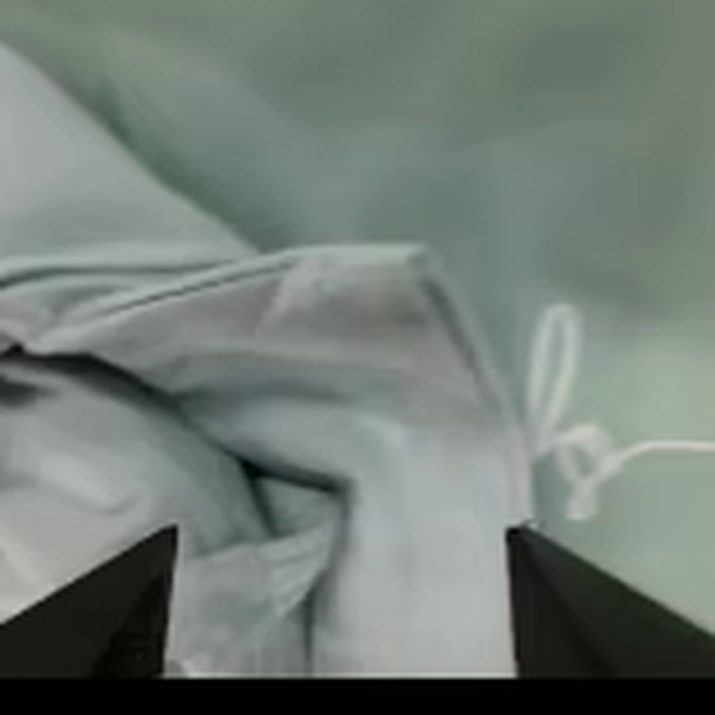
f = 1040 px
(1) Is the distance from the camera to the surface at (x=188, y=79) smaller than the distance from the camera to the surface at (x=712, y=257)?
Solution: no
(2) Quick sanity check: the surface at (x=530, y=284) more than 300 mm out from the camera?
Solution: no
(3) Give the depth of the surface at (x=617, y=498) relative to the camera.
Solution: Around 213 mm.
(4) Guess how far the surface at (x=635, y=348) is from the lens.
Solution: 197 mm or so.
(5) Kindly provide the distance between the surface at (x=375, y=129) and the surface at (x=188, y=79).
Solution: I'd say 51 mm.
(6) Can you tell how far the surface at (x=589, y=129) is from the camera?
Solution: 185 mm or so.
